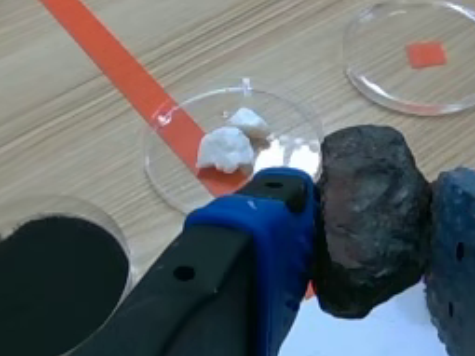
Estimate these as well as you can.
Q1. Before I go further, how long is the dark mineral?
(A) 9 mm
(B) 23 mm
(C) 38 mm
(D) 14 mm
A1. C

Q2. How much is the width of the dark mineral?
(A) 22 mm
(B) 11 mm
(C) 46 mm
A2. A

